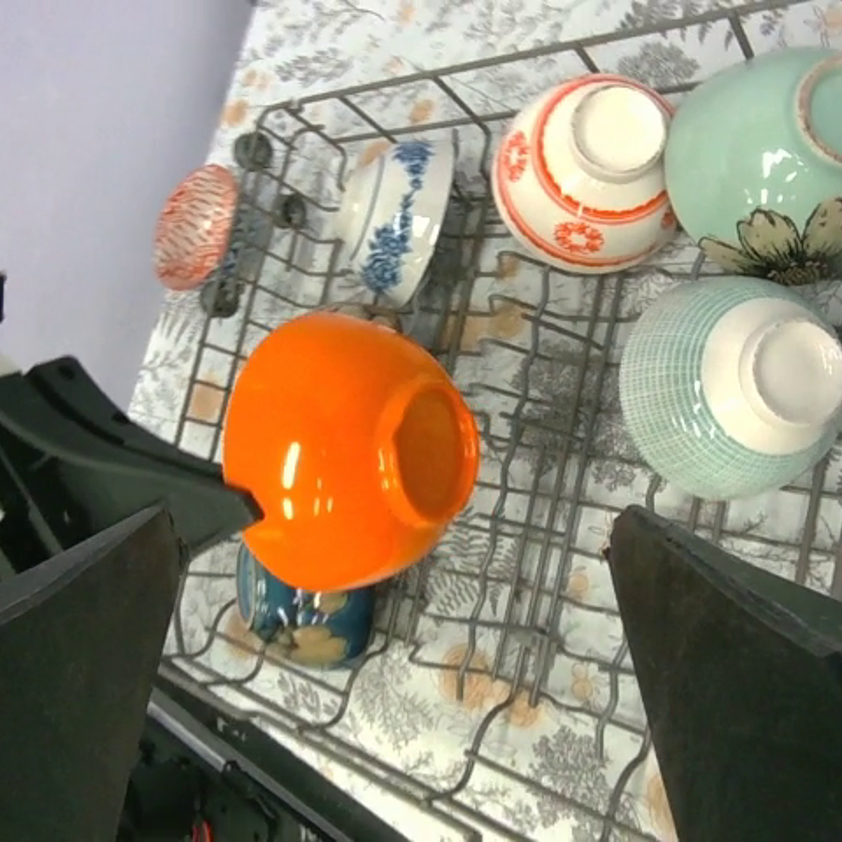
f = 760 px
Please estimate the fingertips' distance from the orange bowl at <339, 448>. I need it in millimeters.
Around 119 millimeters.
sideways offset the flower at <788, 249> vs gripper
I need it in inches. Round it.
7 inches to the right.
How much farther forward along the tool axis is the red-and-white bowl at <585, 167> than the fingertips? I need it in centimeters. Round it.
Around 27 centimeters.
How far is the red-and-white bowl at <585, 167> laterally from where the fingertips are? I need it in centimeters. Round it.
10 centimeters to the right.
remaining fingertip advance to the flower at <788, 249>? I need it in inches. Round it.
Around 8 inches.
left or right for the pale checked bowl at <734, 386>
Right.
